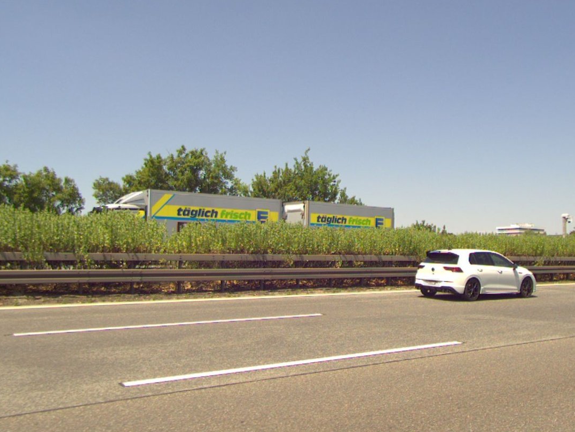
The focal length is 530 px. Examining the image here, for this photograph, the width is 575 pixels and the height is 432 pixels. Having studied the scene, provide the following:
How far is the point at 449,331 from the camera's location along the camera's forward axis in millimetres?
8916

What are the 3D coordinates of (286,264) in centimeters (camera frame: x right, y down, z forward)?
(-2, 148, 1670)

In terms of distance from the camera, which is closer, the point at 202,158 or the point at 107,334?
the point at 107,334

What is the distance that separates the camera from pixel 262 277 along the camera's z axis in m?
16.9

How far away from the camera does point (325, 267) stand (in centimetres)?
1702

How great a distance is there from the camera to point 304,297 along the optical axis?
13.7m

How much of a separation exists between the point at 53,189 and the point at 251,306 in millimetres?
26398

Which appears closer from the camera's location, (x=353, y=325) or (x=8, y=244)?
(x=353, y=325)

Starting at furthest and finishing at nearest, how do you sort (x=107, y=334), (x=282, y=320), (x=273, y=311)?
(x=273, y=311) → (x=282, y=320) → (x=107, y=334)

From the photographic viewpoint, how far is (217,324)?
9064 mm

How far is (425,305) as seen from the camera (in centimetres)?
1260

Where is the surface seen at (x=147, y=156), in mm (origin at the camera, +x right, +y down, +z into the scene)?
(-9556, -3856, 35871)

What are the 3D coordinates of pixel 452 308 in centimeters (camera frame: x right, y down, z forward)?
(382, 206, 1211)

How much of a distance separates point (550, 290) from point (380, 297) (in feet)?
22.7

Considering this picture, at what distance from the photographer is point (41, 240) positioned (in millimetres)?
12657

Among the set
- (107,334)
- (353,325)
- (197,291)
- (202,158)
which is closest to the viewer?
(107,334)

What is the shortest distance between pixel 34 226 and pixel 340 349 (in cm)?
890

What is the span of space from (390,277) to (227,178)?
2991 centimetres

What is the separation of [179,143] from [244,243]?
82.2ft

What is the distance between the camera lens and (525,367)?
640 centimetres

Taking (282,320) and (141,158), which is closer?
(282,320)

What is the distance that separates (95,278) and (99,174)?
2382 centimetres

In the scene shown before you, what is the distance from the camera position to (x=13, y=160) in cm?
3266
